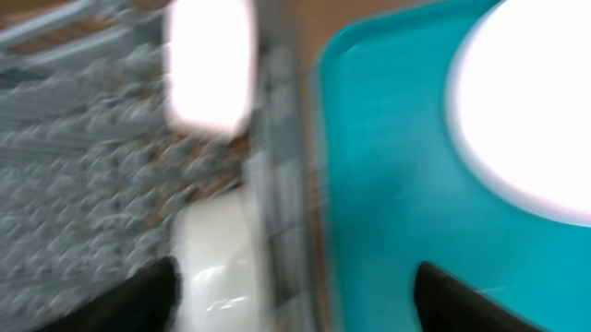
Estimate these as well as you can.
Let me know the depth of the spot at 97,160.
371 mm
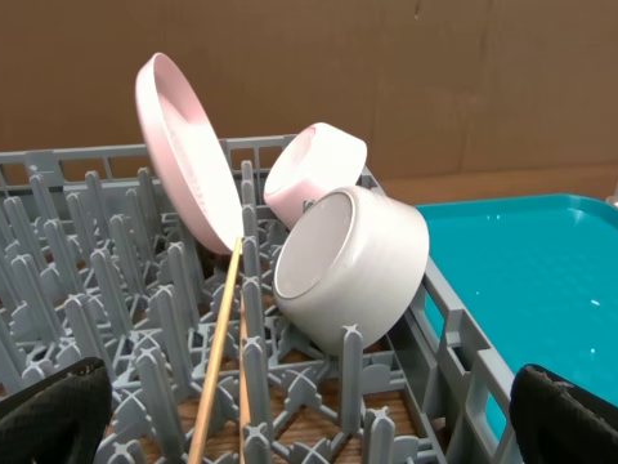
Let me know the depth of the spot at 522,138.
633 mm
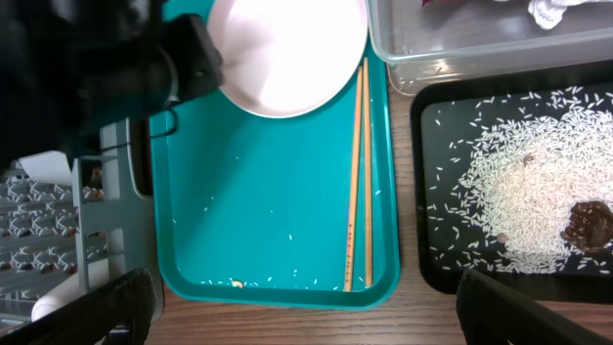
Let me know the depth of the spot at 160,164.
415 mm
